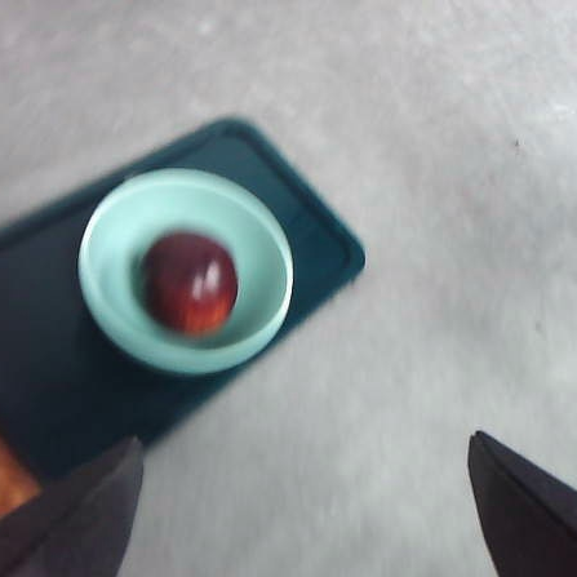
**For a straight-on approach to the teal bowl located at column 159, row 203, what lateral and vertical repositioning does the gripper need first? In mm, please. Positive means left and up.**
[96, 4]

**How much approach distance remains between the fingertips and the teal bowl located at column 159, row 203? In mm, please.**
269

